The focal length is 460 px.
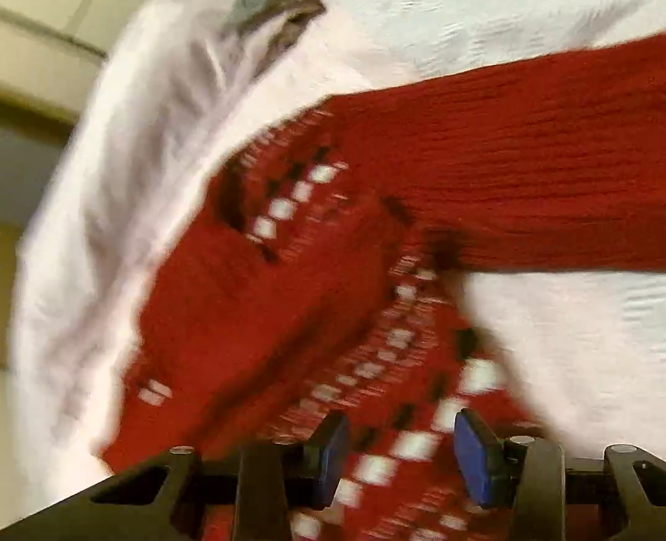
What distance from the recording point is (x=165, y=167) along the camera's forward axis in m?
0.51

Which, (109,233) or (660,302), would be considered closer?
(660,302)

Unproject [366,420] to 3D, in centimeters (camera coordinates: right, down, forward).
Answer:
(1.7, 8.0, 24.0)

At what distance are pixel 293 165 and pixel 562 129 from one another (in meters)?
0.20

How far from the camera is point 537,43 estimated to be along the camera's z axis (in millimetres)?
229

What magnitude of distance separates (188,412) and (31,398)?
467 mm

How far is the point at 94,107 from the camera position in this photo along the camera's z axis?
22.88 inches

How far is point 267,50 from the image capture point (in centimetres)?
42.2

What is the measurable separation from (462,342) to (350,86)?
0.22 metres

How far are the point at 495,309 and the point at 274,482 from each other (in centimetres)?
16.3

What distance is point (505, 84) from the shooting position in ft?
0.75

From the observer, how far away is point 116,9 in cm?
161.5

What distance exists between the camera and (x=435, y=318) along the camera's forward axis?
227 millimetres

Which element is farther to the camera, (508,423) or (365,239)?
(365,239)

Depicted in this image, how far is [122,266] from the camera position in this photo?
559 millimetres

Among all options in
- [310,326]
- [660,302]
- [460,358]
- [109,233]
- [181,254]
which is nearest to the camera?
[660,302]

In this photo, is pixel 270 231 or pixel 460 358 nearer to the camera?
pixel 460 358

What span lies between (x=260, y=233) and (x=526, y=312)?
21.9cm

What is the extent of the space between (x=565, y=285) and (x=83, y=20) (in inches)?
84.51

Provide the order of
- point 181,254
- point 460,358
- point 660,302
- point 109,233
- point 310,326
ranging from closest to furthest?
point 660,302, point 460,358, point 310,326, point 181,254, point 109,233

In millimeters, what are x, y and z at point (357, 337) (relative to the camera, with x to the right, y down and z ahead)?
(14, 38, 264)

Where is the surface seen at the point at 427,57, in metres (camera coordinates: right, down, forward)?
(0.060, -0.145, 0.287)

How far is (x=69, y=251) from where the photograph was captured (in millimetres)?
552
